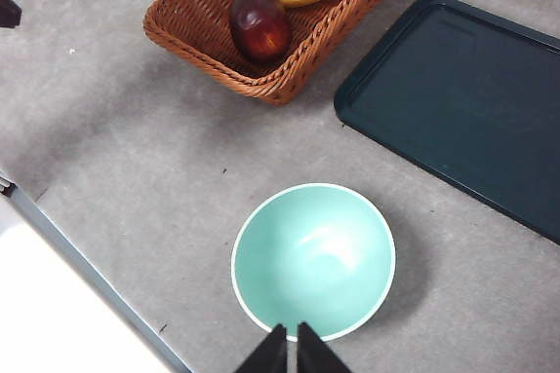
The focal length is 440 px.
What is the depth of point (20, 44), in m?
0.591
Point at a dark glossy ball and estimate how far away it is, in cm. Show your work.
Position in the image: (260, 27)
Endpoints: (231, 31), (290, 31)
Apparent span = 290 - 231 = 59 px
True span ≈ 5.6 cm
Depth = focal length · true span / apparent span = 440 · 5.6 / 59 = 41.8 cm
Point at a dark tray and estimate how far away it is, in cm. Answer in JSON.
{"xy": [477, 108], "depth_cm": 38.1}
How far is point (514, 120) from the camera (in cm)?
36.8
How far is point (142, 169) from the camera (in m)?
0.456
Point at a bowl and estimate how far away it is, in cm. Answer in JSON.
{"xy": [313, 257], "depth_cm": 37.2}
